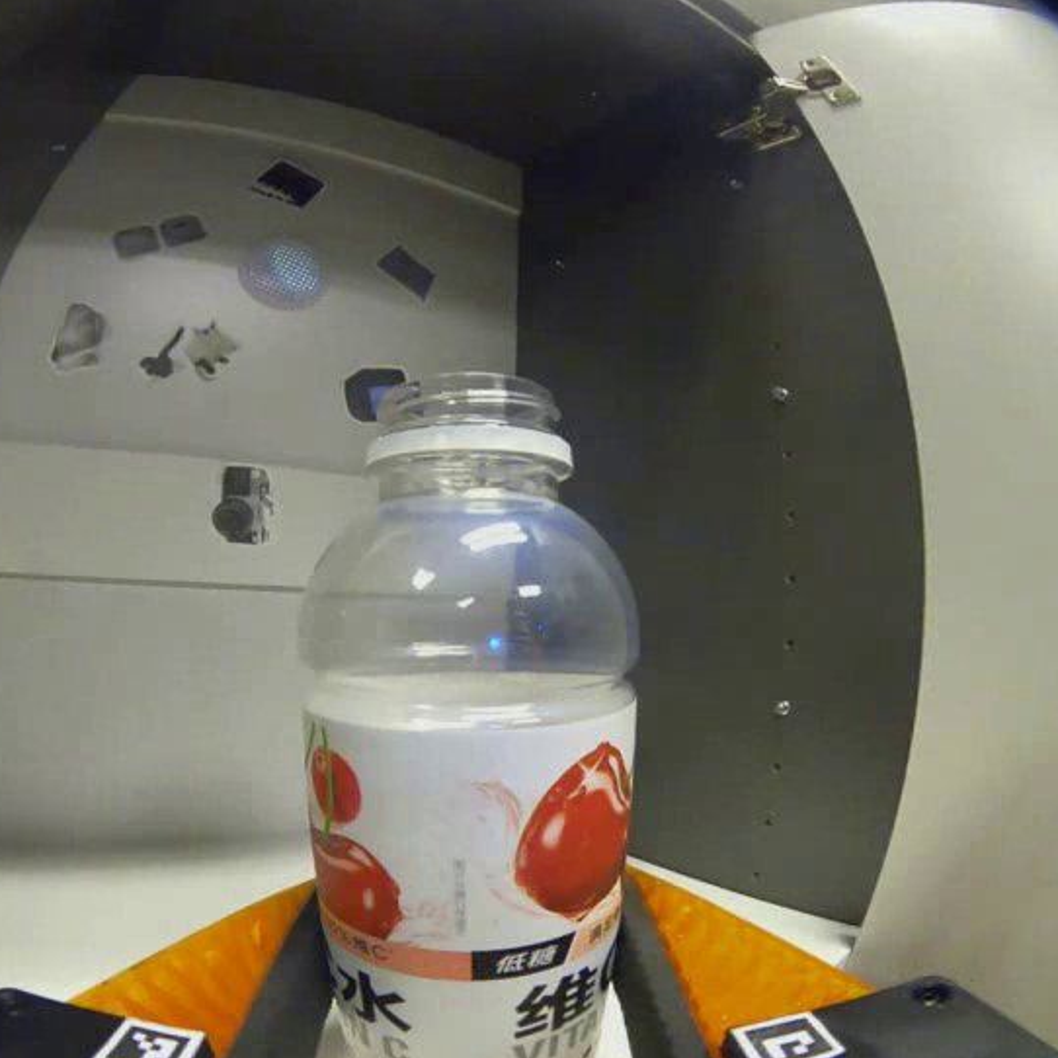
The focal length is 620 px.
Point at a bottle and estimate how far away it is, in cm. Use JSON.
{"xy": [471, 746], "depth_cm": 9.1}
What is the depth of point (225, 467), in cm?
30.9
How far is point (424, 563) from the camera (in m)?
0.102
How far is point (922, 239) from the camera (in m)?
0.167
